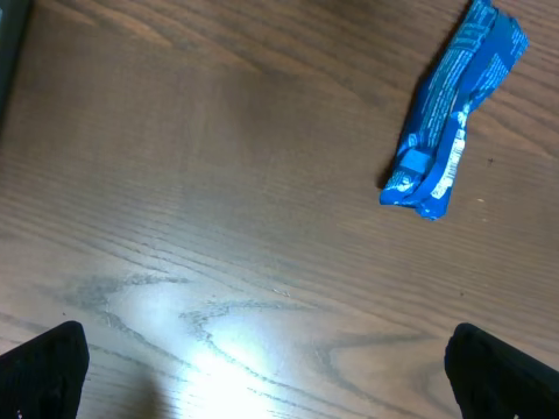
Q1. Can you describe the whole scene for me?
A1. A shiny blue wrapped packet with pale printing lies on a brown wooden surface with visible grain. Two black gripper tips poke in at the lower left and lower right, and a dark edge of something shows in the upper left corner. Light reflects brightly off the wood near the bottom.

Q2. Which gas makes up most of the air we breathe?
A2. Nitrogen

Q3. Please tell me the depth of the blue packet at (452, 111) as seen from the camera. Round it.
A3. 30 cm

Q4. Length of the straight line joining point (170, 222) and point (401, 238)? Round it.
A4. 20 cm

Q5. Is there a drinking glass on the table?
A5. No, there is no drinking glass in view.

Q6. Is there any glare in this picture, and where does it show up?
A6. Yes, a bright reflection near the bottom.

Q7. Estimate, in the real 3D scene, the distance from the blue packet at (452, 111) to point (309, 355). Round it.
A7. 24 cm

